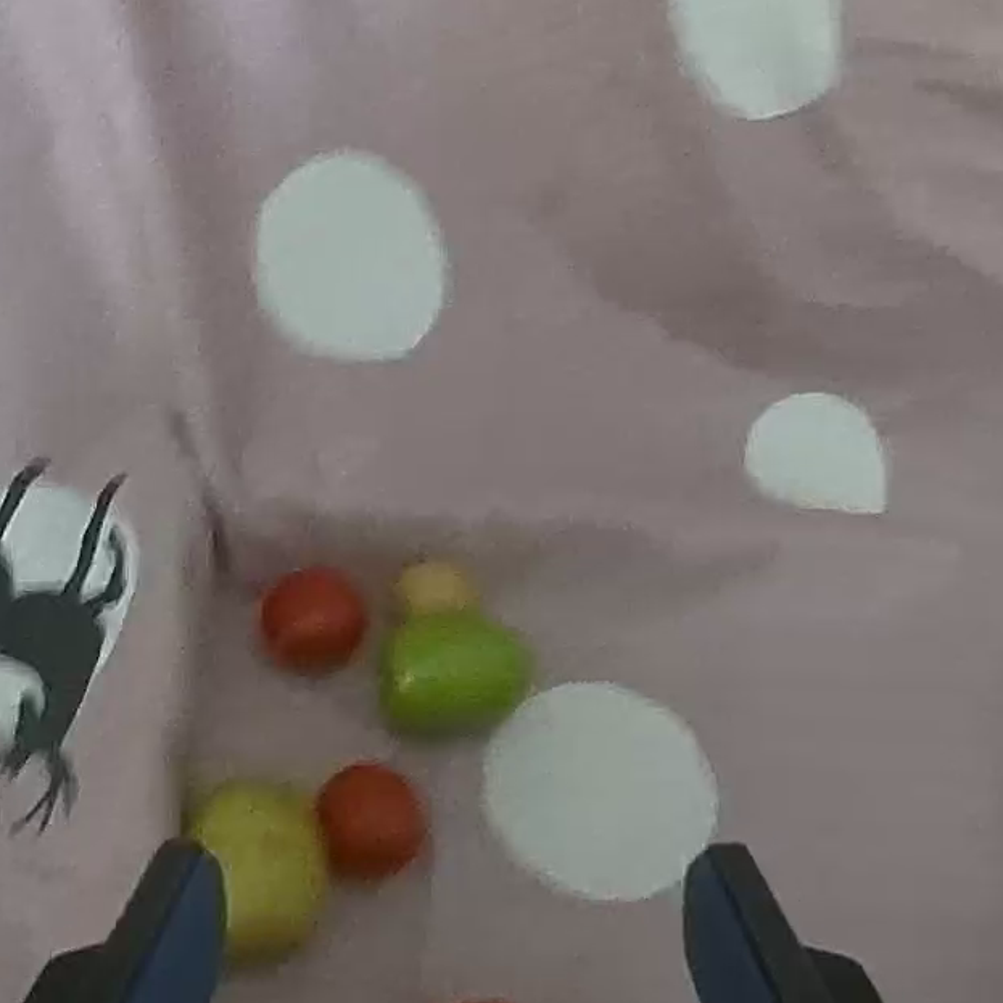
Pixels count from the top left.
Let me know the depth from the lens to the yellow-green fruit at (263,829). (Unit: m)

That's 0.21 m.

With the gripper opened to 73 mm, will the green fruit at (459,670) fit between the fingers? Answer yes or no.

yes

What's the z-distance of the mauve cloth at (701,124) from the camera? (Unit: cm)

About 29 cm.

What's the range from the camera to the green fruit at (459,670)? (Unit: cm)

26 cm from the camera.

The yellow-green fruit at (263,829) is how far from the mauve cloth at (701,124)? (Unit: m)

Roughly 0.26 m.

